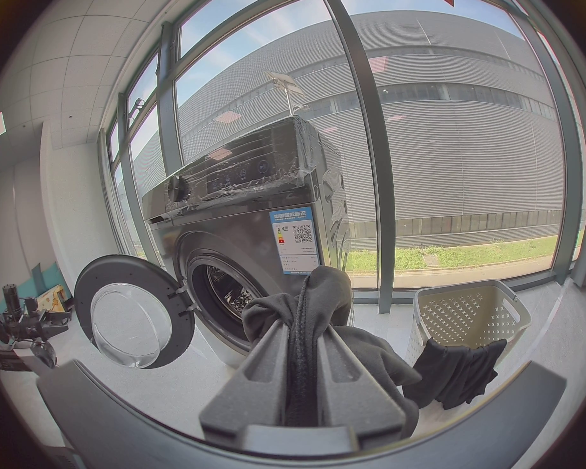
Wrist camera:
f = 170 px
Question: The point at (239,218): less than 700mm from camera?
Answer: yes

Question: Does the point at (169,204) lie farther from the camera than the point at (220,98)?
Answer: no

Question: What's the distance to the point at (408,323) from the camera position, in mm? Tell me briefly.
Answer: The point at (408,323) is at a depth of 672mm.

Question: Distance from camera to the point at (174,276): does it exceed 270mm?
Answer: yes

